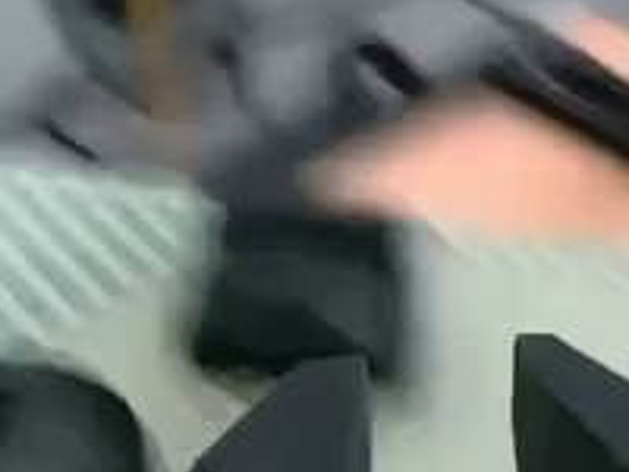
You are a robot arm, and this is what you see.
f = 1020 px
Which of the surface at (124,67) or the surface at (48,187) is the shorter distance from the camera?
The surface at (48,187).

Quick one: the surface at (284,438) or the surface at (592,212), which is farther out from the camera?
The surface at (592,212).

Tell me whether the surface at (253,448) is closer to the camera than the surface at (366,143). Return a boolean.
True

